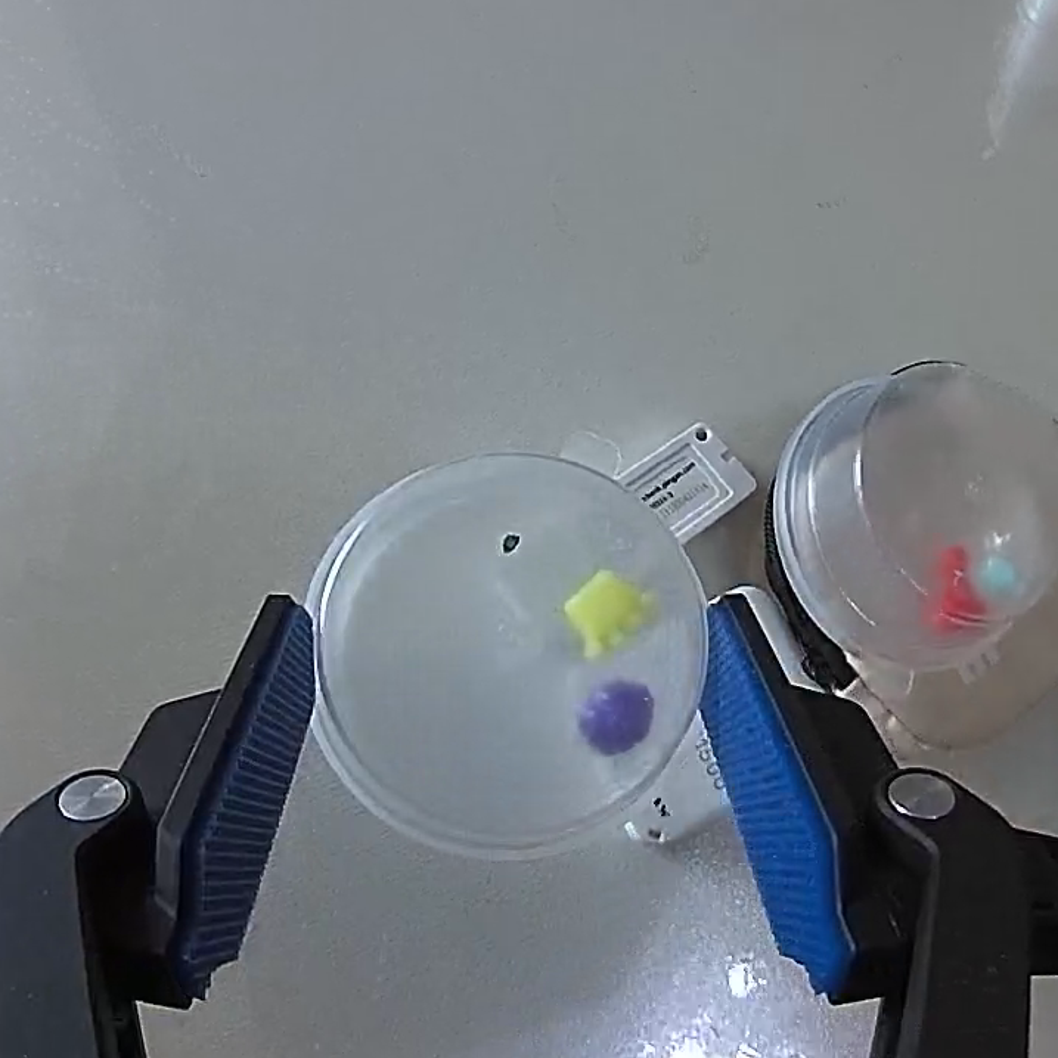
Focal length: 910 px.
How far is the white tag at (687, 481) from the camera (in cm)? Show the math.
Actual size ≈ 1.9 cm
Opposite edges: (660, 448), (719, 520)
Apparent size = √((719 - 660)² + (520 - 448)²) = 93 px
Depth = focal length × actual size / apparent size = 910 × 1.9 / 93 = 18.6 cm
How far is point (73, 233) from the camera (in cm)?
21.8
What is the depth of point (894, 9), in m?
0.291
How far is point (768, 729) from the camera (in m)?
0.090
